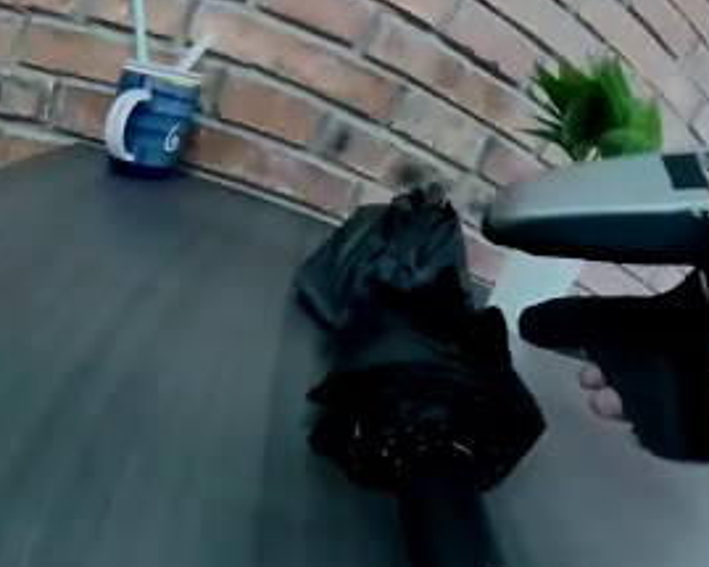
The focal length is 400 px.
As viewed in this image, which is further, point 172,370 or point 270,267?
point 270,267

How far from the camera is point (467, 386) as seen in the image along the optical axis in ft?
0.443

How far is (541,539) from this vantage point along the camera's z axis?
15.1cm

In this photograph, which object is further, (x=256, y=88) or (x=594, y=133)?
(x=256, y=88)

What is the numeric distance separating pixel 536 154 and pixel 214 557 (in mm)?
529

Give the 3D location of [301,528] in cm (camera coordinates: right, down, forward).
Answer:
(-2.4, 8.6, 13.1)

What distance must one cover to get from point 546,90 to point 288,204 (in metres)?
0.301

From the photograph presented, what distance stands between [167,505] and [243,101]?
0.424m

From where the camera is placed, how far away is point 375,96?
1.503 feet

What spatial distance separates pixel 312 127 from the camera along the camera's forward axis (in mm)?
467

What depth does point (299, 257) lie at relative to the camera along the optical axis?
14.56 inches

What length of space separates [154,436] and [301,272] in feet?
0.489

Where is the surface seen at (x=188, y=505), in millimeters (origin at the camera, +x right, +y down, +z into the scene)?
(-62, 71, 128)

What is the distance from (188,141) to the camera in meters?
0.462

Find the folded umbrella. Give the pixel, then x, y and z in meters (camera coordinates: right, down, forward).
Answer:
(420, 402), at (0.022, 0.042, 0.138)

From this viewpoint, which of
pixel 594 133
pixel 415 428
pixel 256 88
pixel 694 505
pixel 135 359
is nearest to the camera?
pixel 415 428

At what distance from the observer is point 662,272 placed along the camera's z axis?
1.833 feet

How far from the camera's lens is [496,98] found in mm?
461
